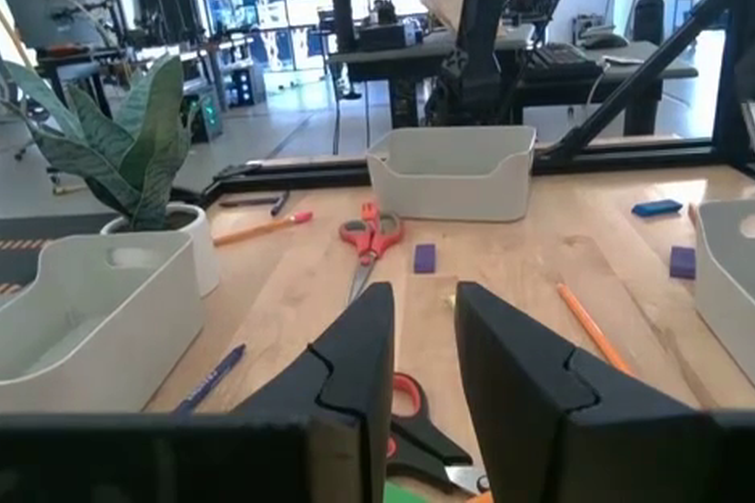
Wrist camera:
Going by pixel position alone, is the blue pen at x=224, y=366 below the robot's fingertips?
Yes

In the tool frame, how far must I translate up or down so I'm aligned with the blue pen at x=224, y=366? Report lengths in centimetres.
Down: 18.2 centimeters

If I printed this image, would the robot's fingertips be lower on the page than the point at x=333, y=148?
Yes

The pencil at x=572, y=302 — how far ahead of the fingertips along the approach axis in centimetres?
About 27.4 centimeters

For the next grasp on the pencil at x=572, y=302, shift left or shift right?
Right

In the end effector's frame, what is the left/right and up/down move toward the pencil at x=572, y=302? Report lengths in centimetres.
Right: 14.5 centimeters; down: 15.2 centimeters

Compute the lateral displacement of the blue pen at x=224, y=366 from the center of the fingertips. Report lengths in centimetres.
Left: 12.6 centimeters

